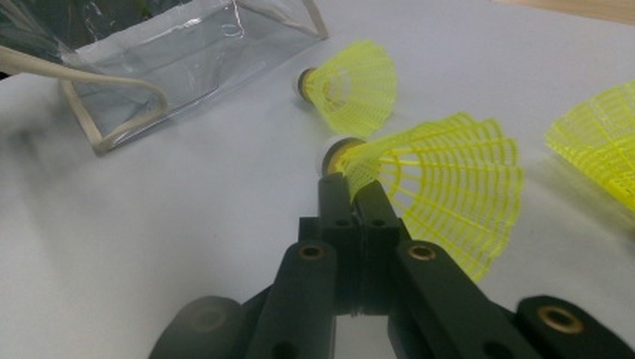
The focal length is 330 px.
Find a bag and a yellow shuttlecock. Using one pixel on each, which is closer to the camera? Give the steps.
Bag: pixel (144, 56), depth ≈ 38.9 cm
Yellow shuttlecock: pixel (349, 87), depth ≈ 25.0 cm
Depths: 25.0 < 38.9
Answer: yellow shuttlecock
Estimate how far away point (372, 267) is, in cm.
7.6
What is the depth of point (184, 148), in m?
0.258
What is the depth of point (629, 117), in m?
0.142
